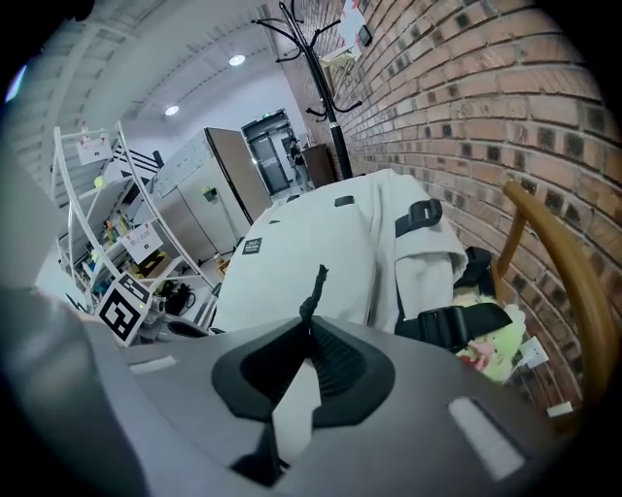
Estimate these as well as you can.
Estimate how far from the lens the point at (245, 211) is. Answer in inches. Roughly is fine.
~79 inches

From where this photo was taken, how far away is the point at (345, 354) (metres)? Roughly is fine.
~0.07 metres

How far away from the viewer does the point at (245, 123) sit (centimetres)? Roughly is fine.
~384 centimetres

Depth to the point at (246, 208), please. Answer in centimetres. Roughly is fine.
~201 centimetres

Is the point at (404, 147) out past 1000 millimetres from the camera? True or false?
False

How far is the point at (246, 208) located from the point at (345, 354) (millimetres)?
~2260 millimetres

